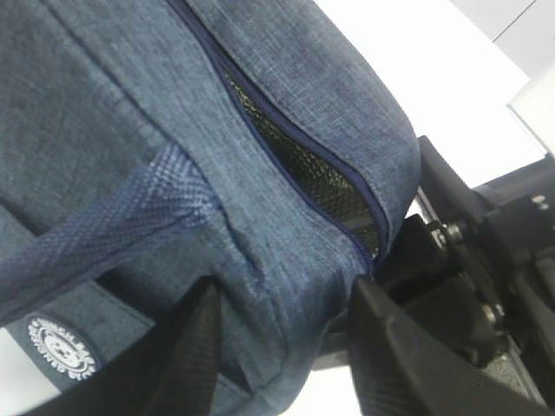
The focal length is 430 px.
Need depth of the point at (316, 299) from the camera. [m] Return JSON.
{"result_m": 0.116}
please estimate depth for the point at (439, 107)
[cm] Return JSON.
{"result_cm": 53.1}
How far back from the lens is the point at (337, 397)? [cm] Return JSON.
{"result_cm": 29.3}
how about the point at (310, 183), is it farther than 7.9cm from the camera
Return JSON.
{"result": true}
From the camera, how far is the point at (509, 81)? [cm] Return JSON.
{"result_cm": 64.8}
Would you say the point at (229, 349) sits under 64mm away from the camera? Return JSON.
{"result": false}
